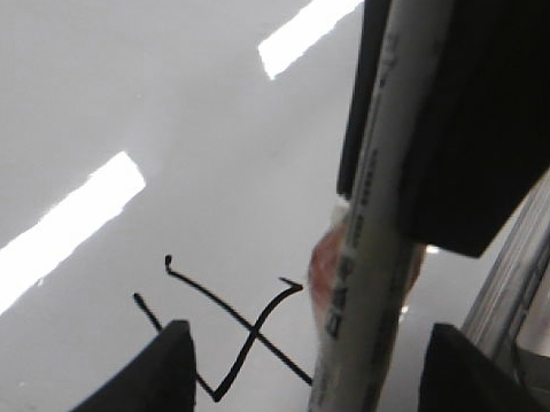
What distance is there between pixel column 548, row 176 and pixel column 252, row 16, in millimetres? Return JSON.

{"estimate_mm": 218}

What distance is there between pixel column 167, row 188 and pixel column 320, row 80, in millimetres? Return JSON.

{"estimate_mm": 134}

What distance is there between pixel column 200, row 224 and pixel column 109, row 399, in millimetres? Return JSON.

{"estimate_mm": 191}

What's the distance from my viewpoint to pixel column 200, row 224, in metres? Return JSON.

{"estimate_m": 0.273}

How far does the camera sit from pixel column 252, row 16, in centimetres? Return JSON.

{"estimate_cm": 37.7}

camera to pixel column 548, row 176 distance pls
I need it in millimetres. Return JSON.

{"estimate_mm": 350}

